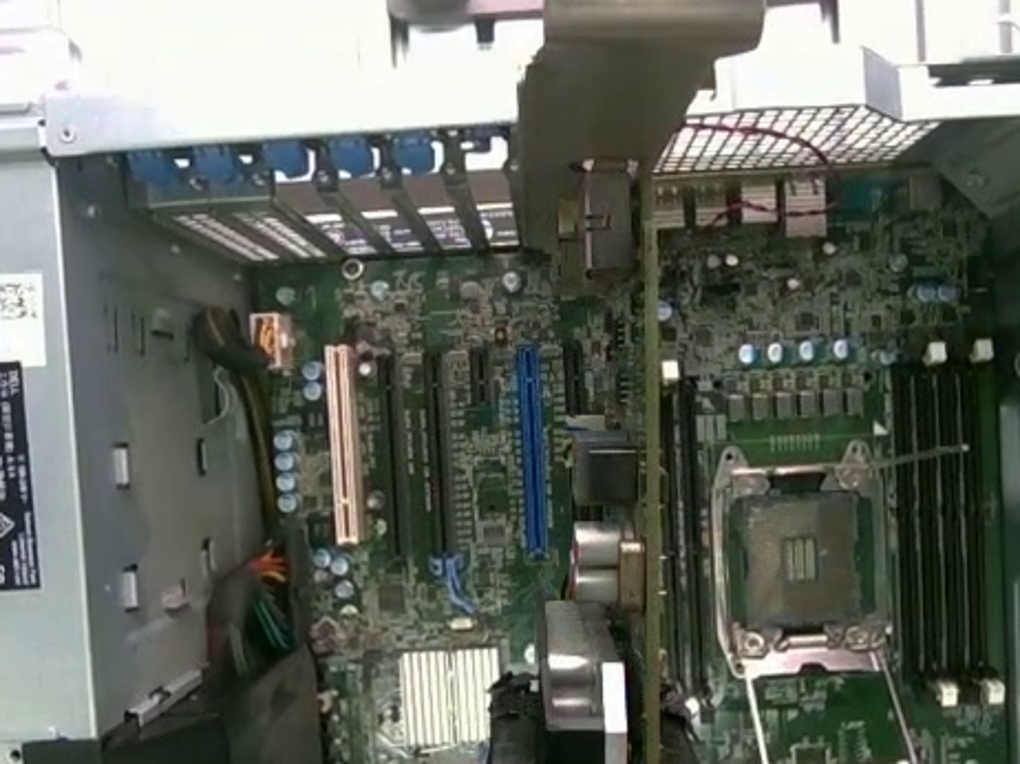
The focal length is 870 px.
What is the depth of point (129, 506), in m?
0.273
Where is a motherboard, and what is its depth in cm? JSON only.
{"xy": [449, 391], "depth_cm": 38.6}
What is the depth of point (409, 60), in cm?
40.2
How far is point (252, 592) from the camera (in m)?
0.343
